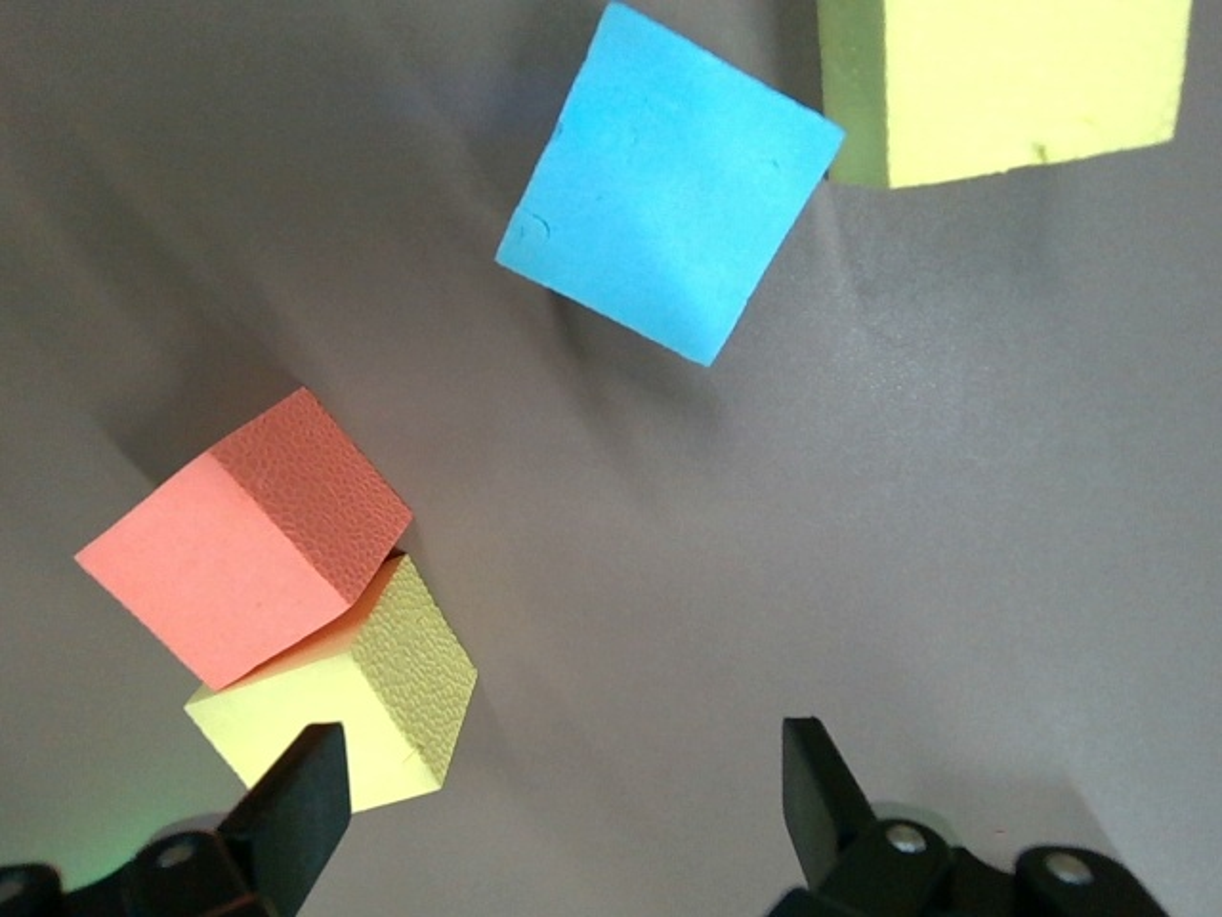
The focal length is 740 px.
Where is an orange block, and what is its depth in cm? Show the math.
Location: (256, 545)
Endpoints: (187, 466), (319, 628)
Size in pixels = √((319 − 187)² + (628 − 466)²) = 209 px
Physical size ≈ 5.9 cm
Depth = focal length × physical size ÷ size in pixels = 740 × 5.9 ÷ 209 = 20.9 cm
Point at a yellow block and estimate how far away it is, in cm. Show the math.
Location: (948, 90)
Endpoints: (823, 93), (1179, 93)
Size in pixels = 1179 − 823 = 356 px
Physical size ≈ 8.0 cm
Depth = focal length × physical size ÷ size in pixels = 740 × 8.0 ÷ 356 = 16.6 cm
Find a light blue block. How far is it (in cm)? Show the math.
Location: (676, 172)
Endpoints: (604, 314), (728, 66)
Size in pixels = √((728 − 604)² + (314 − 66)²) = 277 px
Physical size ≈ 6.0 cm
Depth = focal length × physical size ÷ size in pixels = 740 × 6.0 ÷ 277 = 16.0 cm
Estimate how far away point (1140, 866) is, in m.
0.314
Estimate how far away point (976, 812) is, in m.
0.306
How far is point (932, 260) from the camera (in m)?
0.225
